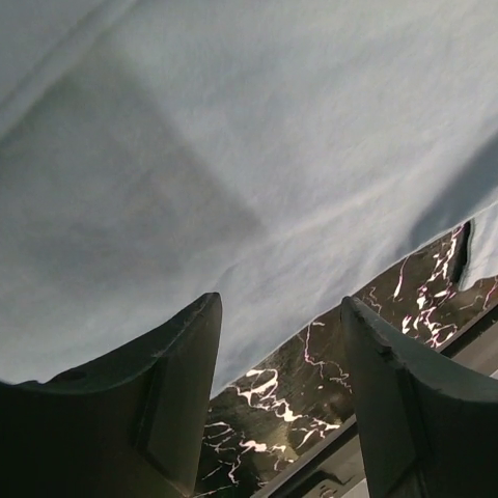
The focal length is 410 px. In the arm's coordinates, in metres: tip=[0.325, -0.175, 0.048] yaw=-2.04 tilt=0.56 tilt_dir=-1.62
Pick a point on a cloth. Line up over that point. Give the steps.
Cloth: pixel (259, 153)
Spot straight below the gripper: (239, 252)
Gap right in the picture: about 0.010 m
Gap up in the picture: about 0.044 m
Picture right, in the arm's axes = (cos(yaw), sin(yaw)) = (cos(-2.04), sin(-2.04)) = (-0.452, -0.892)
Picture up, in the arm's axes = (-sin(yaw), cos(yaw)) = (0.892, -0.452)
Move = gap right * picture right + gap up * picture up = 0.010 * (-0.452, -0.892) + 0.044 * (0.892, -0.452) = (0.035, -0.029) m
New position = tip + move = (0.325, -0.175) + (0.035, -0.029) = (0.360, -0.204) m
Length of the move = sqrt(0.035^2 + (-0.029)^2) = 0.045 m
Lined up to begin with (within 0.02 m)? 0.045 >= 0.02, so no
